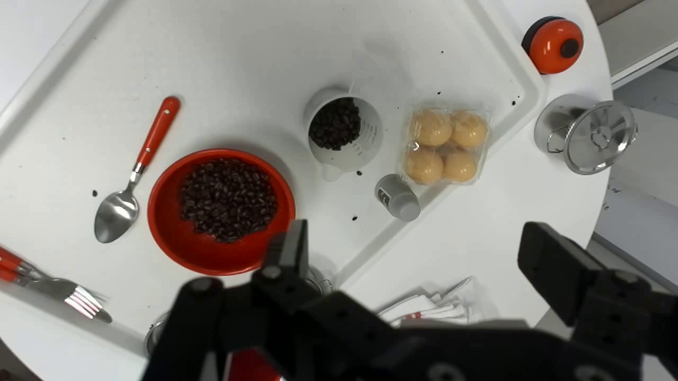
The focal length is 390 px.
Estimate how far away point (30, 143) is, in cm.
42.1
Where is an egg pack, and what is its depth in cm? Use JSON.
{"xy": [447, 146], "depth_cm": 50.2}
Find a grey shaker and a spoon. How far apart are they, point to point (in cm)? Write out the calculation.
Grey shaker: pixel (397, 197), depth ≈ 50.4 cm
Spoon: pixel (117, 214), depth ≈ 47.3 cm
Gap across the image ≈ 34.5 cm
Depth gap = 50.4 - 47.3 = 3.1 cm
Straight-line distance = √(gap across the image² + depth gap²) = √(34.5² + 3.1²) = 34.6 cm
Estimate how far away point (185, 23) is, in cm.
40.7
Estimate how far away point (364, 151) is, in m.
0.506
